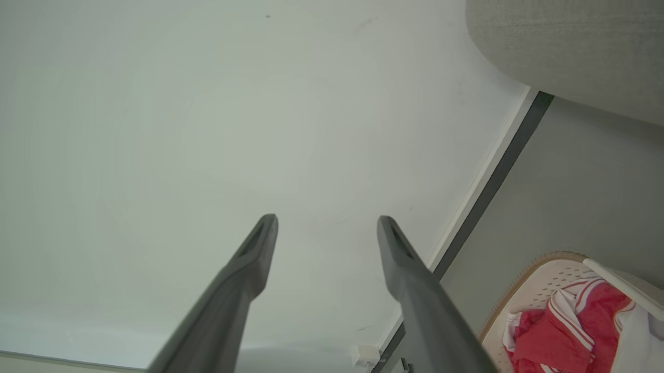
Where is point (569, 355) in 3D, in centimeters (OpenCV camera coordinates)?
(34.0, 21.6, 34.4)

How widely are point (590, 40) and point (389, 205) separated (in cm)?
49.0

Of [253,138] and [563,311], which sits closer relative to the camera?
[563,311]

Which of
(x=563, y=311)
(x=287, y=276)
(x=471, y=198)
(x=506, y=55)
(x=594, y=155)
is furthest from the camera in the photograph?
(x=287, y=276)

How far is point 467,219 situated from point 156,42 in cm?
78.6

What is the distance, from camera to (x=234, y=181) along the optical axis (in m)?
0.592

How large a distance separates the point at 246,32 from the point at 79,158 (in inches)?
18.14

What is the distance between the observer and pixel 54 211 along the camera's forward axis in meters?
0.603

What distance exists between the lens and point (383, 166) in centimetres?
59.2

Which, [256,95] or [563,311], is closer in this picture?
[563,311]

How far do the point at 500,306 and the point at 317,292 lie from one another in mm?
526

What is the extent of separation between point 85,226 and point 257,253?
0.813 meters

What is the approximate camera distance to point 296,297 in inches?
32.58

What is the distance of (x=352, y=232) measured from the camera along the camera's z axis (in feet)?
2.277

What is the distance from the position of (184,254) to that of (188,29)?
0.542m

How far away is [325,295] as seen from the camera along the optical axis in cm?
82.9

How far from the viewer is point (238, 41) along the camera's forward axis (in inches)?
17.54

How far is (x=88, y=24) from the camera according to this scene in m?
0.413

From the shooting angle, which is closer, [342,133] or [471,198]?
[342,133]

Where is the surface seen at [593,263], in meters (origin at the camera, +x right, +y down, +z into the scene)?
(0.306, 0.069, 0.284)

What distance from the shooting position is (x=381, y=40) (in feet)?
1.498

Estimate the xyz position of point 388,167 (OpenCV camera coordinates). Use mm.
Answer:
(134, -88, 596)

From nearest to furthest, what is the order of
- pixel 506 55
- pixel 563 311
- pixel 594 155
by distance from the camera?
pixel 506 55 → pixel 563 311 → pixel 594 155
